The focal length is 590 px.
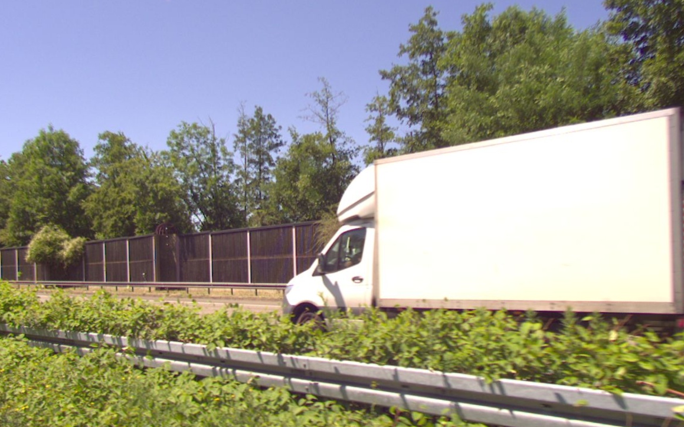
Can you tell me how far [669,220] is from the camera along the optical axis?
7.15 meters

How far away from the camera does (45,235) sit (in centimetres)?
4807

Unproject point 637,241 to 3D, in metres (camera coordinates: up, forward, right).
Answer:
(-0.34, 7.34, 3.52)

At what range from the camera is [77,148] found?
202 feet

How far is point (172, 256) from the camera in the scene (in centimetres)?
3960

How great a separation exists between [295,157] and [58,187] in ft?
86.8

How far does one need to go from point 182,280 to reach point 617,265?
34.8 meters

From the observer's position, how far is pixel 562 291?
7.82 metres

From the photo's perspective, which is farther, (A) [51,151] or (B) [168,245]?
(A) [51,151]

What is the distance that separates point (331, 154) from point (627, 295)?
88.4 feet

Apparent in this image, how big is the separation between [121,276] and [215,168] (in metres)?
10.3

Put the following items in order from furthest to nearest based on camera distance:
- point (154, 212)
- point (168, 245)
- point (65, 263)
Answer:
point (65, 263) → point (154, 212) → point (168, 245)

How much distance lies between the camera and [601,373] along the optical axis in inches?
143

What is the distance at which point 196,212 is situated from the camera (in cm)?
4023

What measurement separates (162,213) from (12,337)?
33428 millimetres

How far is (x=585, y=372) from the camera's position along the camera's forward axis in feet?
12.0

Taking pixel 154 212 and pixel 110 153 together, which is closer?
pixel 154 212

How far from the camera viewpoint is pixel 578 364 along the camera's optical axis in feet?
12.1

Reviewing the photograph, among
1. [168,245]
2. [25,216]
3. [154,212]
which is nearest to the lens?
[168,245]

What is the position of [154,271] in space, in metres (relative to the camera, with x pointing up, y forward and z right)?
(-3.78, 38.31, -12.61)

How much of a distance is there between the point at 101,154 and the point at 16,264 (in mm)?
13368

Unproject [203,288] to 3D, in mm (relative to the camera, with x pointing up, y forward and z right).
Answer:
(-4173, 33198, -8067)

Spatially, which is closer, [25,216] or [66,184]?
[66,184]
